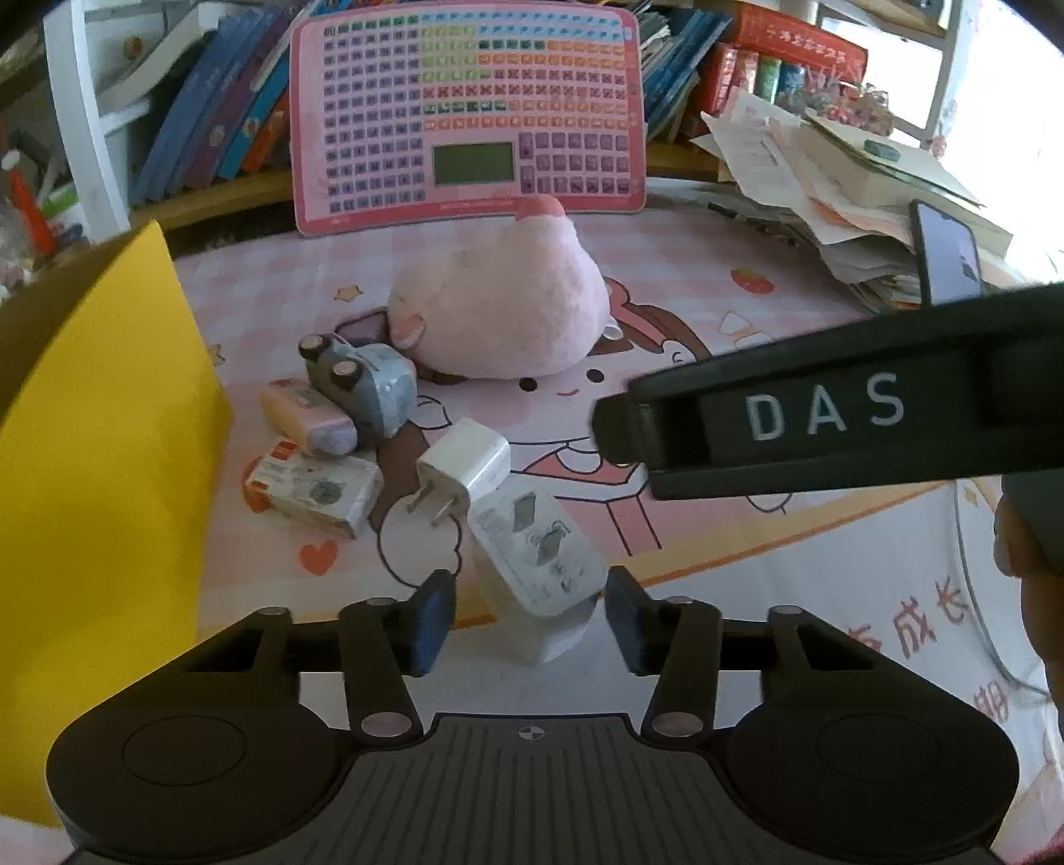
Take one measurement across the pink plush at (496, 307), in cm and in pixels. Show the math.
Physical span ≈ 7.2 cm
Edges: (463, 248), (536, 377)
Span in the image = √((536 − 463)² + (377 − 248)²) = 148 px
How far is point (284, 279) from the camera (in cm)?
32.6
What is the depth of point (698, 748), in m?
0.056
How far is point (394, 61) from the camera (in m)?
0.311
